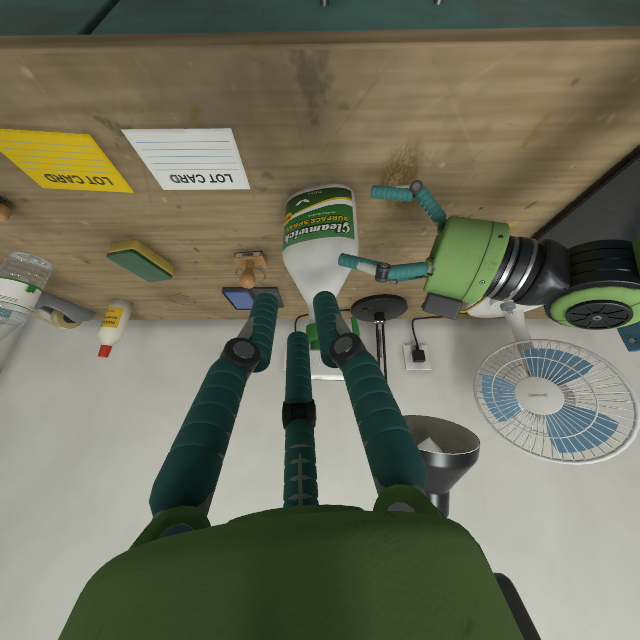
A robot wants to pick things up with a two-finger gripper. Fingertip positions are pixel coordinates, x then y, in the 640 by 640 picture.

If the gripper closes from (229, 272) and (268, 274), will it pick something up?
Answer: Yes

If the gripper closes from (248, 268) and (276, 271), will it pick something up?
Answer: No

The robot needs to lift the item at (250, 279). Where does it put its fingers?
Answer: [[238, 273], [258, 271]]

